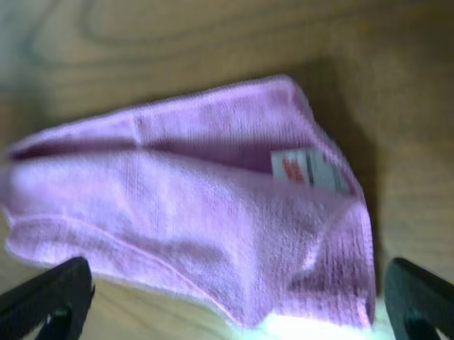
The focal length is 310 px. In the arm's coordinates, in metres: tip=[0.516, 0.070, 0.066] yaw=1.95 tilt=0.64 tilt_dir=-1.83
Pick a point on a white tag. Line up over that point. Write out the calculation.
White tag: pixel (303, 166)
Where the gripper would land: (290, 240)
Offset right in the picture ≈ -0.003 m
Offset up in the picture ≈ 0.032 m
Picture right, in the arm's axes = (cos(yaw), sin(yaw)) = (cos(1.95), sin(1.95)) = (-0.370, 0.929)
Picture up, in the arm's axes = (-sin(yaw), cos(yaw)) = (-0.929, -0.370)
Move = offset right * picture right + offset up * picture up = -0.003 * (-0.370, 0.929) + 0.032 * (-0.929, -0.370) = (-0.029, -0.015) m
Target = tip + move = (0.516, 0.070) + (-0.029, -0.015) = (0.487, 0.055) m
Distance to move = sqrt((-0.029)^2 + (-0.015)^2) = 0.033 m
Lined up before moving (within 0.02 m)? 0.033 >= 0.02, so no
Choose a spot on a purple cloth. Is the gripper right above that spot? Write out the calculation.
Purple cloth: pixel (138, 189)
Where the gripper would land: (290, 240)
Offset right in the picture ≈ -0.113 m
Offset up in the picture ≈ 0.013 m
Picture right, in the arm's axes = (cos(yaw), sin(yaw)) = (cos(1.95), sin(1.95)) = (-0.370, 0.929)
Picture up, in the arm's axes = (-sin(yaw), cos(yaw)) = (-0.929, -0.370)
Move = offset right * picture right + offset up * picture up = -0.113 * (-0.370, 0.929) + 0.013 * (-0.929, -0.370) = (0.030, -0.110) m
Target = tip + move = (0.516, 0.070) + (0.030, -0.110) = (0.546, -0.040) m
Distance to move = sqrt(0.030^2 + (-0.110)^2) = 0.114 m
Lined up (within 0.02 m)? 0.114 >= 0.02, so no
